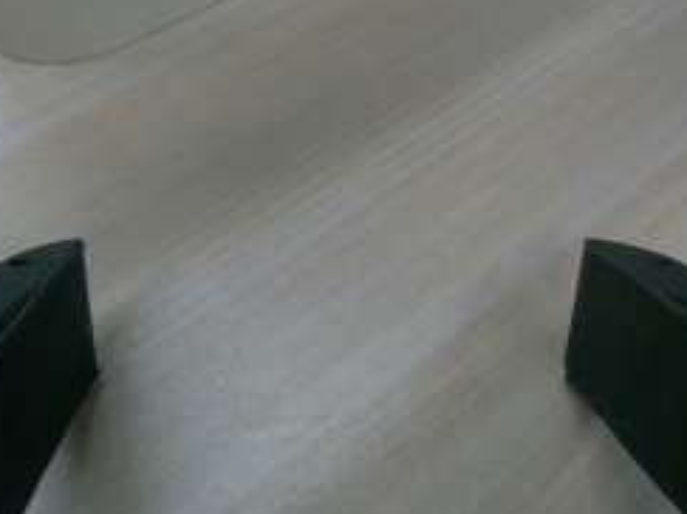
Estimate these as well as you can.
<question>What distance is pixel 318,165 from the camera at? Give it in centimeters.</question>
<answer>Somewhere near 12.4 centimeters.</answer>
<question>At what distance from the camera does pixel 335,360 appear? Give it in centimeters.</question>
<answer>I'd estimate 10.6 centimeters.</answer>
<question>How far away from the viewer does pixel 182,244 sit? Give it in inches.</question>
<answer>Roughly 4.4 inches from the viewpoint.</answer>
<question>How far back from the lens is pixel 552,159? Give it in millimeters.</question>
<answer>About 131 millimeters.</answer>
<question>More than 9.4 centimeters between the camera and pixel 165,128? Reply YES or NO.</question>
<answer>YES</answer>
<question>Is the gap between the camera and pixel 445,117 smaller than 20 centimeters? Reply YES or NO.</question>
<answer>YES</answer>
